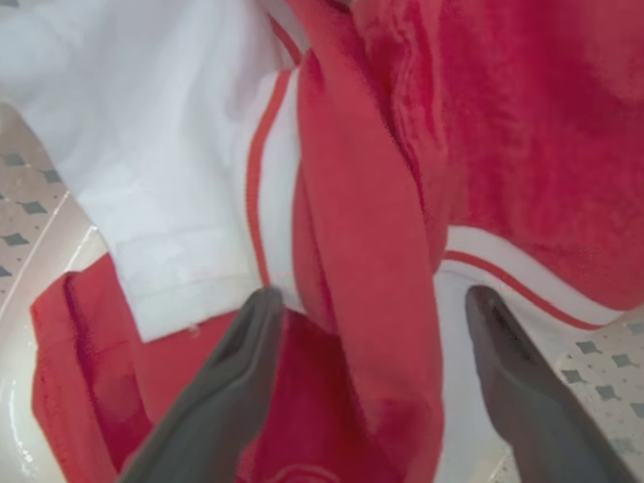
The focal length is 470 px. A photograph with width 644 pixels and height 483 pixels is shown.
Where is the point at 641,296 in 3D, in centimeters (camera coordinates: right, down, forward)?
(9.4, 1.6, 12.5)

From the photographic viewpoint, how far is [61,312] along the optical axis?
0.18m

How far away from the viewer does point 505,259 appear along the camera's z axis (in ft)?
0.43

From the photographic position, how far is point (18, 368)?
0.19 meters

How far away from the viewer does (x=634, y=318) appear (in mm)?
131

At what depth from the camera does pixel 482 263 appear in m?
0.13

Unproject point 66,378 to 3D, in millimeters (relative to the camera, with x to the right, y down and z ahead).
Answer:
(-90, 49, 178)

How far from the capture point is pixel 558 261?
0.13 metres

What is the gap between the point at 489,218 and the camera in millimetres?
127

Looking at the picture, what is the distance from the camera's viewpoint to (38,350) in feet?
0.60

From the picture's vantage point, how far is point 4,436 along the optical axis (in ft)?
0.61
